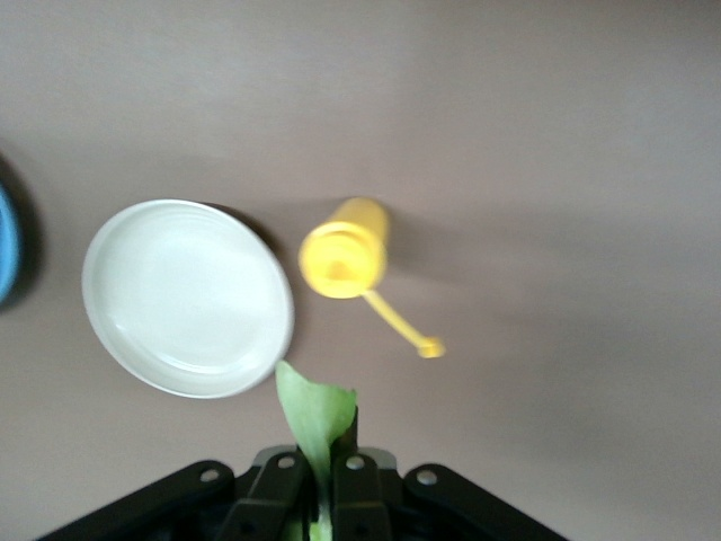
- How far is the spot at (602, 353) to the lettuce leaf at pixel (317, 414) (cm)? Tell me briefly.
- About 36.3 cm apart.
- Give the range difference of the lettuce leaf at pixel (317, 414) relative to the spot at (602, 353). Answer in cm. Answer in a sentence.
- That's about -27.4 cm.
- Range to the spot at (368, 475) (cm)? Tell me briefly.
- Somewhere near 11.3 cm.
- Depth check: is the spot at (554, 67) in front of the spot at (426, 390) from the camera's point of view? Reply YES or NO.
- YES
